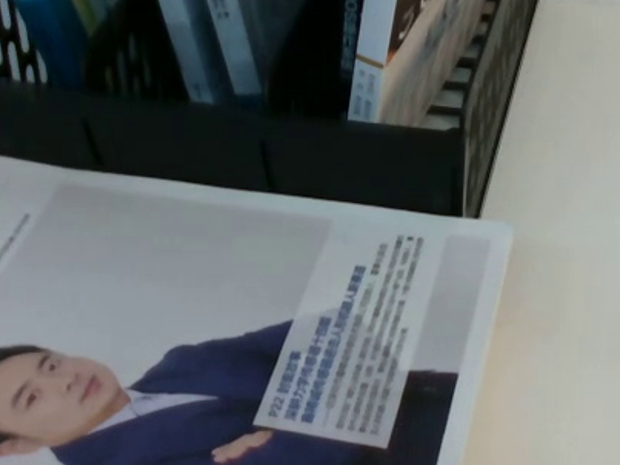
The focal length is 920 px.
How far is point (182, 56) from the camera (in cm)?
44.1
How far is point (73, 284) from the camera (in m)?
0.389
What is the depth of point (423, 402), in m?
0.342
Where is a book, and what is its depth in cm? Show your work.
Pixel: (188, 43)
Edges: (170, 38), (212, 26)
Size in the image = √((212 - 170)² + (38 - 26)²) = 44 px
True size ≈ 2.1 cm
Depth = focal length · true size / size in the image = 920 · 2.1 / 44 = 43.9 cm
